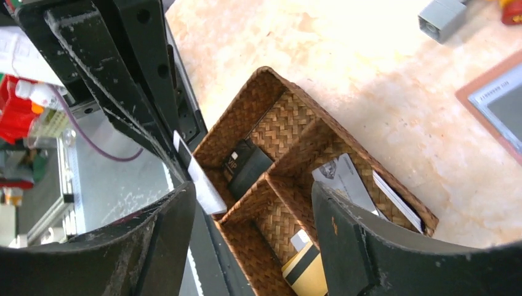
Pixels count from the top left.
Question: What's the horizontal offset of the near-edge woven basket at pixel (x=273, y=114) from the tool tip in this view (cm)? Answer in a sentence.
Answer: The arm's lateral step to align the jaws with the near-edge woven basket at pixel (x=273, y=114) is 2.3 centimeters to the right.

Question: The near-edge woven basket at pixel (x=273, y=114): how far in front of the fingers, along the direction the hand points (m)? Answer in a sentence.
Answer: The near-edge woven basket at pixel (x=273, y=114) lies ahead of the gripper tips, along the gripper axis, by 0.225 meters.

